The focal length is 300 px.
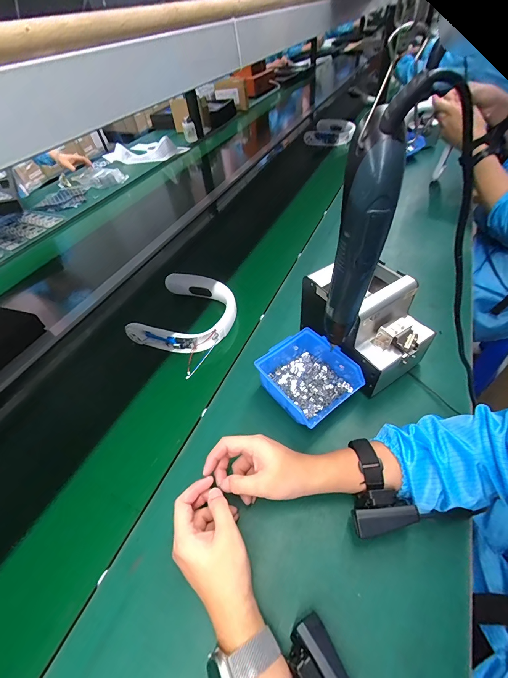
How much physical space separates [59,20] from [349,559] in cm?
53.7

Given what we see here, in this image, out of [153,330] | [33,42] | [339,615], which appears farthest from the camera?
[153,330]

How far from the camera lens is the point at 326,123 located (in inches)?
64.40

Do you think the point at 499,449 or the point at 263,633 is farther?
the point at 499,449

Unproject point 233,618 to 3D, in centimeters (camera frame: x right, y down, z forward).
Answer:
(-1.9, 26.5, 28.2)

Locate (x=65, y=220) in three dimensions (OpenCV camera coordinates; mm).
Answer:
(-706, -441, 1108)

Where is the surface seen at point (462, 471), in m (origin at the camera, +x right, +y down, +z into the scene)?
(0.238, 0.151, 0.339)

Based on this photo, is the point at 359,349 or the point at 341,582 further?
the point at 359,349

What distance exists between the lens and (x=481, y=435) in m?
0.35

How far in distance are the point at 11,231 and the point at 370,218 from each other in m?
1.34

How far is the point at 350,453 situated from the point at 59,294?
1927mm

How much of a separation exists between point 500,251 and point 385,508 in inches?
30.73

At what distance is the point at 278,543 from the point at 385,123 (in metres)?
0.43

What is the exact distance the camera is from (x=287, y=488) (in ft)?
1.15

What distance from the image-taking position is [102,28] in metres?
0.20

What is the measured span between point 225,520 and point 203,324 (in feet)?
1.66

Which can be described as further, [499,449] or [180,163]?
[180,163]

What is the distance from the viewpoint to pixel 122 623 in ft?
1.11

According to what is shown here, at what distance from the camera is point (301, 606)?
1.081 feet

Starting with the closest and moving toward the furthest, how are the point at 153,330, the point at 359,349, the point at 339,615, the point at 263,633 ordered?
the point at 263,633, the point at 339,615, the point at 359,349, the point at 153,330

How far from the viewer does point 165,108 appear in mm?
1893

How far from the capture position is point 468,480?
1.103 feet

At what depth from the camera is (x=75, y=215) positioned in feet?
3.76
